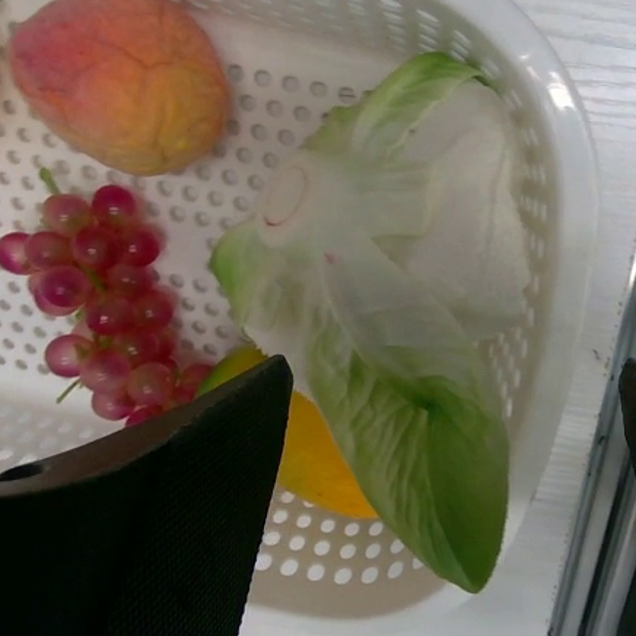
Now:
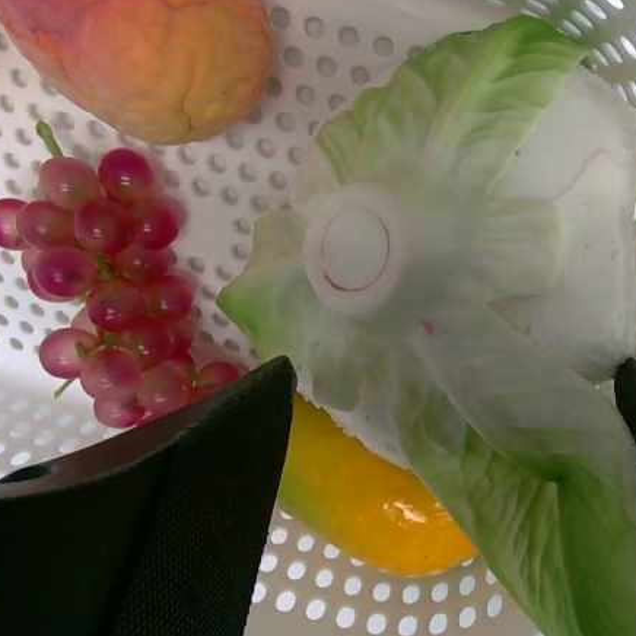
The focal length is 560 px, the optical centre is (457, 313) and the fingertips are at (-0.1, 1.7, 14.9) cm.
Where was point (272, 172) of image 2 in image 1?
[235, 198]
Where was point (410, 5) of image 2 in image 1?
[337, 56]
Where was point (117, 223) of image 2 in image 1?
[108, 244]
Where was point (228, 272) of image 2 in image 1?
[203, 285]
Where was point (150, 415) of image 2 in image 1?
[140, 408]
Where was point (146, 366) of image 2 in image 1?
[135, 365]
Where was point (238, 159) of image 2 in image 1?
[207, 189]
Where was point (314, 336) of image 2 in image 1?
[262, 280]
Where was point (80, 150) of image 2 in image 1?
[76, 190]
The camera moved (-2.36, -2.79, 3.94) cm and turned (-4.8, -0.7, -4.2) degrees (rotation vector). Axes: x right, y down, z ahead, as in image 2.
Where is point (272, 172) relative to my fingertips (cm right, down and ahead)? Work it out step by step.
Same point in image 1: (235, 198)
Lens distortion: small
With the camera's turn undone = (235, 198) rotated by (4.8, 0.7, 4.2) degrees = (249, 133)
Parallax in y = 133 - 172 = -39 px
Pixels from centre = 133 - 313 = -180 px
Depth = (focal length × move down - pixels from centre × move ahead) / parallax = (560 × (-2.79) - (-180) × 3.94) / (-39) = (-1562.4 - (-709.2)) / (-39) = -853.2 / (-39) = 21.9 cm
Right of the camera = (x - centre x) × depth / focal length = (272 - 457) × 21.9 / 560 = -7.2 cm
Down from the camera = (y - centre y) × depth / focal length = (172 - 313) × 21.9 / 560 = -5.5 cm
Offset = (right, down, depth) - fingertips = (-7.2, -5.5, 21.9) - (-0.1, 1.7, 14.9) = (-7.1, -7.2, 7.0) cm
Is that point where the fingertips would close? no
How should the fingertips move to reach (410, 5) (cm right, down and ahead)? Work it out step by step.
Same point in image 1: (337, 56)
Lens distortion: small
With the camera's turn undone = (337, 56) rotated by (4.8, 0.7, 4.2) degrees = (361, -11)
Parallax in x = 361 - 410 = -49 px
Pixels from centre = 361 - 457 = -96 px
Depth = (focal length × move right - pixels from centre × move ahead) / parallax = (560 × (-2.36) - (-96) × 3.94) / (-49) = (-1321.6 - (-378.24)) / (-49) = -943.36 / (-49) = 19.3 cm
Right of the camera = (x - centre x) × depth / focal length = (410 - 457) × 19.3 / 560 = -1.6 cm
Down from the camera = (y - centre y) × depth / focal length = (5 - 313) × 19.3 / 560 = -10.6 cm
Offset = (right, down, depth) - fingertips = (-1.6, -10.6, 19.3) - (-0.1, 1.7, 14.9) = (-1.5, -12.3, 4.4) cm
Is that point where the fingertips would close? no
